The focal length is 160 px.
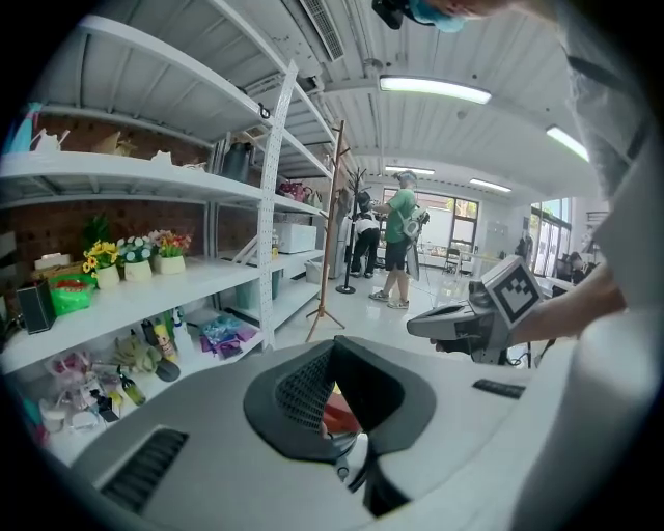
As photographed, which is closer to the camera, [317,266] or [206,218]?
[206,218]

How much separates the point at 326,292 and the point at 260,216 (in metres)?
1.531

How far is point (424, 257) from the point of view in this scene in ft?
16.626

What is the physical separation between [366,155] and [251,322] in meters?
3.888

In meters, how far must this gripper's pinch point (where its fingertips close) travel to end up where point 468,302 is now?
0.228

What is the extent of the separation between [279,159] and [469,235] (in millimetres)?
6523

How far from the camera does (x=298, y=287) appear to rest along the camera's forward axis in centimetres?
174.3

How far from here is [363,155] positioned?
3.165 meters

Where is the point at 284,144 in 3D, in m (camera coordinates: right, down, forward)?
(-0.365, -0.865, 0.923)

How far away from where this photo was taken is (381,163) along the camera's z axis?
3.778m

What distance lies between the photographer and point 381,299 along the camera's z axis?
81.80 inches

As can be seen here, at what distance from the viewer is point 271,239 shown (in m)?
0.877

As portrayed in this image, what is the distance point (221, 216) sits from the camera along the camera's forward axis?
110.5 cm

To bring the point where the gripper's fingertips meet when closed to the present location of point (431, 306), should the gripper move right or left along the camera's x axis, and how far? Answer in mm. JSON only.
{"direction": "right", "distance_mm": 1327}

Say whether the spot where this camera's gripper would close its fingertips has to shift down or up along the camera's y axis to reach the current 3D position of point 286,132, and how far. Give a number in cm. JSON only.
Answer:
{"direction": "up", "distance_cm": 87.5}

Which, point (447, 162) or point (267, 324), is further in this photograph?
point (447, 162)

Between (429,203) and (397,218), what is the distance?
14.404ft

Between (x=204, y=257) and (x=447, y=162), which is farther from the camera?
(x=447, y=162)

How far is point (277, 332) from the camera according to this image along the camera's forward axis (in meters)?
1.201

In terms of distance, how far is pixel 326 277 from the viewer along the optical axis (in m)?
1.225

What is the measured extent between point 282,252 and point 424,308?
1.878 m

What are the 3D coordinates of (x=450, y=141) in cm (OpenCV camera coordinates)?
(224.3, -244.3, 216.9)

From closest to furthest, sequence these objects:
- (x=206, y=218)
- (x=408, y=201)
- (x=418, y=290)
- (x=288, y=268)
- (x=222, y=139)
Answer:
1. (x=222, y=139)
2. (x=206, y=218)
3. (x=408, y=201)
4. (x=288, y=268)
5. (x=418, y=290)

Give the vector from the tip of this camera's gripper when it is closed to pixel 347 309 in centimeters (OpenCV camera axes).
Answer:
(11.5, 44.0, 162.0)

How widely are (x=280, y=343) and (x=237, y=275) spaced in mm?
673

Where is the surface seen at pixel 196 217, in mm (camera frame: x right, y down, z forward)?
(-1031, -361, 907)

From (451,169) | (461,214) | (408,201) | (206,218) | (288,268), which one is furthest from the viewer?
(461,214)
